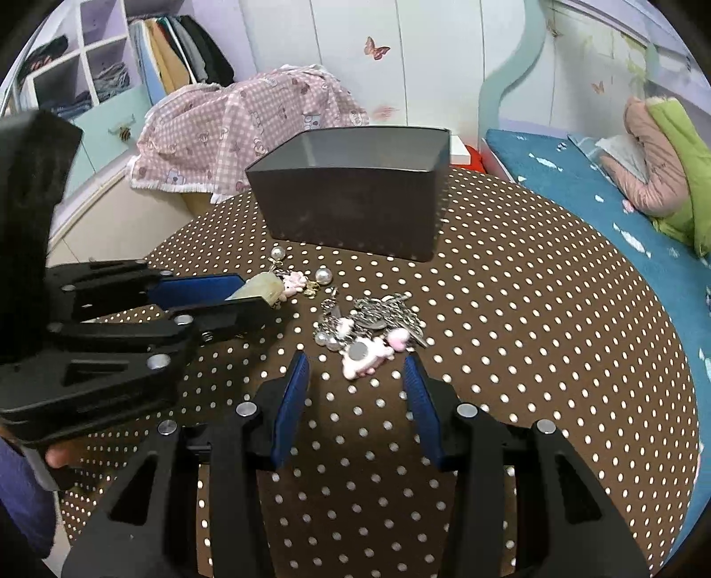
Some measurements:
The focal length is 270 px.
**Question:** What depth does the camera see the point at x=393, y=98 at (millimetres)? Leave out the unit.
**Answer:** 1122

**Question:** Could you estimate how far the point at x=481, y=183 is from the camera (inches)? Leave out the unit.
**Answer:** 10

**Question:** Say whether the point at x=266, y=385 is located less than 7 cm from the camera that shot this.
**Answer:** no

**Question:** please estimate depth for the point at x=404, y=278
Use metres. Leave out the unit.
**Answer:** 0.18

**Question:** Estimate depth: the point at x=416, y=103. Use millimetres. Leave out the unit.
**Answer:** 1120

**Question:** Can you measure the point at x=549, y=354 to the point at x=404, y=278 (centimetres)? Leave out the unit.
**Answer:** 11

